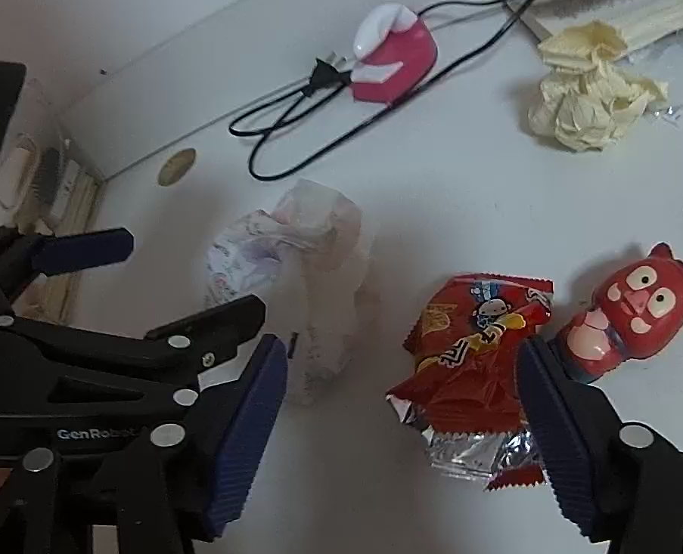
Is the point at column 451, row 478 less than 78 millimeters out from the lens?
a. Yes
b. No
b.
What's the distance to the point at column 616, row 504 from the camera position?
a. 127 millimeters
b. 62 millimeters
b.
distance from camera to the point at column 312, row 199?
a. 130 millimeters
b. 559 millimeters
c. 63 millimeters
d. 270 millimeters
d.
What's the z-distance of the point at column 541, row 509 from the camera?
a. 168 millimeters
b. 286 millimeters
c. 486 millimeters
a.
